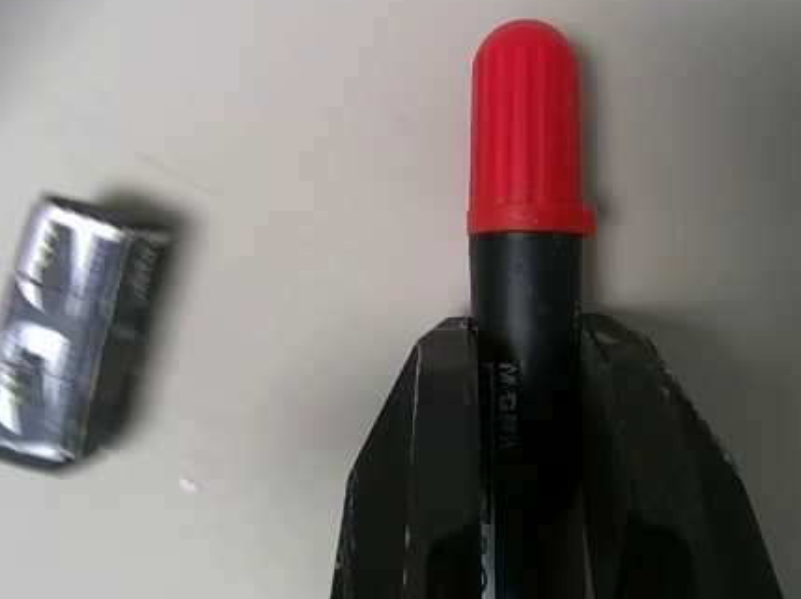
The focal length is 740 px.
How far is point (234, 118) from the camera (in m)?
0.123
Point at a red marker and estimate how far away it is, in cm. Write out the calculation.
Pixel: (523, 228)
Edge pixels: (478, 335), (577, 335)
Size in pixels = 577 − 478 = 99 px
Physical size ≈ 1.5 cm
Distance = focal length × physical size / size in pixels = 740 × 1.5 / 99 = 11.2 cm
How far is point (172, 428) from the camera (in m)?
0.125
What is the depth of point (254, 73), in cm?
12.3
